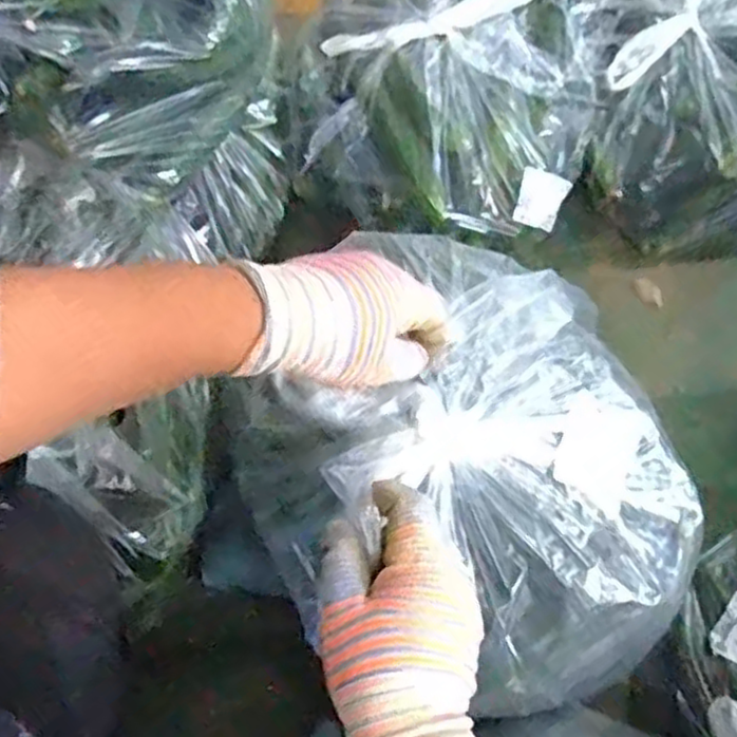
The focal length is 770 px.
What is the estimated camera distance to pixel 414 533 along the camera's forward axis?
0.360 m

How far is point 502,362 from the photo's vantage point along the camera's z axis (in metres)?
0.493

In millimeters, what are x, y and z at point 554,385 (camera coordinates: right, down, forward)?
(123, 12, 497)

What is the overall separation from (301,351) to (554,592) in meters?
0.226

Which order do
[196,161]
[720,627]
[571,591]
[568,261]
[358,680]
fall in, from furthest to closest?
[568,261], [196,161], [720,627], [571,591], [358,680]

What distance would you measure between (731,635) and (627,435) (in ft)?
0.672

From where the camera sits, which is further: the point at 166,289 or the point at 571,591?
the point at 571,591

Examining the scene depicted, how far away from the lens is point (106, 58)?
0.581 meters

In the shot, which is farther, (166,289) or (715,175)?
(715,175)

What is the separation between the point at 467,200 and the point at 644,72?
22.8 centimetres

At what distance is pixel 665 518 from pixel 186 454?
1.061ft

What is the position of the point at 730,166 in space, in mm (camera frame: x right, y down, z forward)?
(337, -188, 705)

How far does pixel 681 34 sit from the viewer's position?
74.9cm

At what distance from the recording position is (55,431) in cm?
35.2

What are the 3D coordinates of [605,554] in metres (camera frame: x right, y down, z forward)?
(0.148, 0.116, 0.463)

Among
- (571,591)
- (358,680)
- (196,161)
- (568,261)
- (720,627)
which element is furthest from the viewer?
(568,261)

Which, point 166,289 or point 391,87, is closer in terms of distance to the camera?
point 166,289

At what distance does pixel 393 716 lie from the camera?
32.0 cm

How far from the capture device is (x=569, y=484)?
0.472 m

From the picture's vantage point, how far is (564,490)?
469 mm

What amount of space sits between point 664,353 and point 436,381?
39.3cm

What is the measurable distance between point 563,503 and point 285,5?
716mm

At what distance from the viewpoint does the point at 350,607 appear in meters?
0.349
